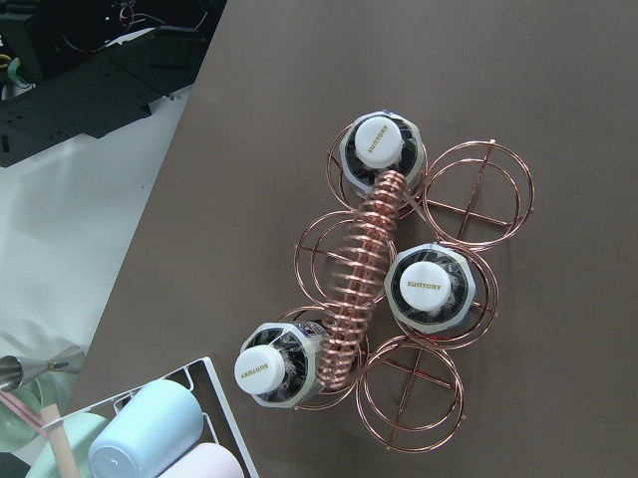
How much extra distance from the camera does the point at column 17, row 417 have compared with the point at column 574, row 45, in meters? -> 0.171 m
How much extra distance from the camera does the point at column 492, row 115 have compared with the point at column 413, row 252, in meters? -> 0.160 m
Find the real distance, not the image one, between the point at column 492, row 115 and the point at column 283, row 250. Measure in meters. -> 0.272 m
